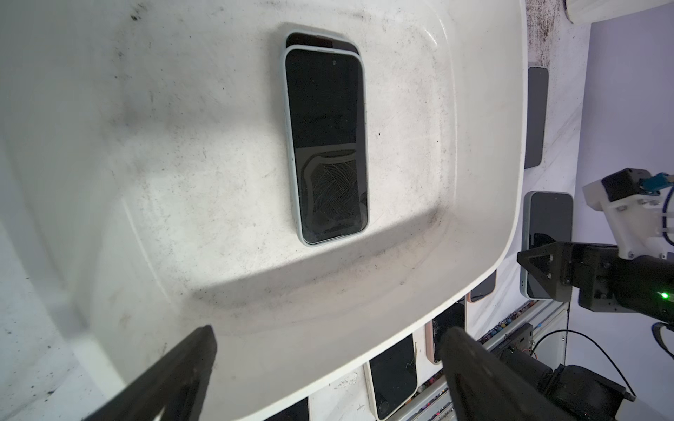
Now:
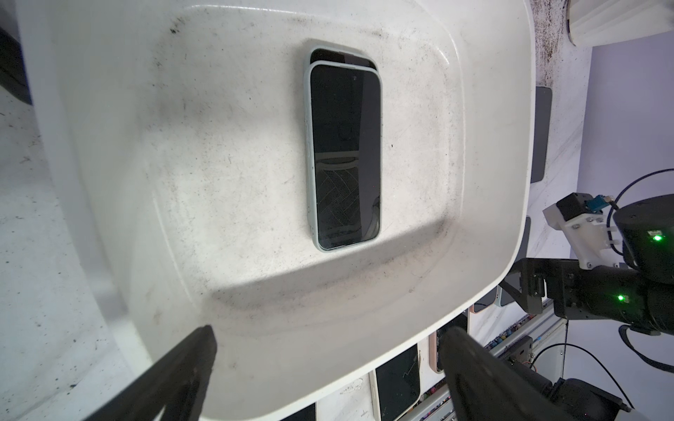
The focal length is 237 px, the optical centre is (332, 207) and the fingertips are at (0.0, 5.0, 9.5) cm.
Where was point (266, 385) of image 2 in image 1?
[250, 385]
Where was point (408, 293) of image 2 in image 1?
[399, 285]
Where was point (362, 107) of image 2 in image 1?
[344, 94]
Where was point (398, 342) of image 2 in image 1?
[391, 334]
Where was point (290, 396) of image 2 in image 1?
[276, 394]
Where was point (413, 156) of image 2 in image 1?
[402, 144]
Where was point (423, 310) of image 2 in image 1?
[416, 301]
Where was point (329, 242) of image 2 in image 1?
[315, 236]
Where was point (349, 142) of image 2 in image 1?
[333, 132]
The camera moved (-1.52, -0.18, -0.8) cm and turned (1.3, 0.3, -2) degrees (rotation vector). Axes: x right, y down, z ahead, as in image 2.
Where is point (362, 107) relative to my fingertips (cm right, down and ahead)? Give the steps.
Match in image 1: (344, 94)
Lens distortion: small
Without the rotation = (344, 94) rotated by (-1.3, -0.3, 2) degrees = (346, 101)
Parallax in x = 346 - 362 = -16 px
Pixels from centre = 346 - 332 = 14 px
Depth = (focal length · move right - pixels from centre · move ahead) / parallax = (237 · (-1.52) - 14 · (-0.8)) / (-16) = (-360.24 - (-11.2)) / (-16) = -349.04 / (-16) = 21.8 cm
Right of the camera ≈ 2.8 cm
Down from the camera ≈ -8.6 cm
From the fingertips = (right, down, depth) - fingertips = (2.8, -8.6, 21.8) - (0.0, 5.0, 9.5) = (2.8, -13.6, 12.3) cm
Is that point where the fingertips would close? no
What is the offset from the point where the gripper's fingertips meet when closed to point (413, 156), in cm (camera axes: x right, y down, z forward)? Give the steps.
Match in image 1: (402, 144)
Lens distortion: small
Without the rotation = (402, 144) rotated by (-1.3, -0.3, 2) degrees = (402, 152)
Parallax in x = 402 - 413 = -11 px
Pixels from centre = 402 - 332 = 70 px
Depth = (focal length · move right - pixels from centre · move ahead) / parallax = (237 · (-1.52) - 70 · (-0.8)) / (-11) = (-360.24 - (-56)) / (-11) = -304.24 / (-11) = 27.7 cm
Right of the camera ≈ 9.5 cm
Down from the camera ≈ -5.5 cm
From the fingertips = (right, down, depth) - fingertips = (9.5, -5.5, 27.7) - (0.0, 5.0, 9.5) = (9.5, -10.5, 18.2) cm
Is that point where the fingertips would close? no
